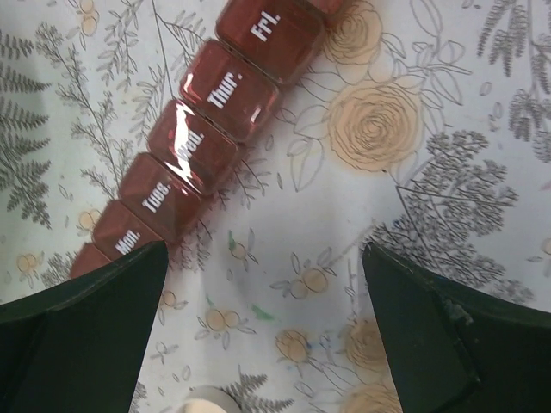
Of point x=393, y=34 and point x=61, y=202, the one farther from the camera is point x=61, y=202.
Of point x=431, y=188 and point x=319, y=342, the one farther from the camera is point x=319, y=342.
Of the dark red pill organiser at x=203, y=142 and point x=333, y=341, the one farther from the camera is point x=333, y=341.
The photo places point x=343, y=190 at a depth of 0.157 m.
From where the picture was taken, point x=133, y=212 is about 0.159 m away.
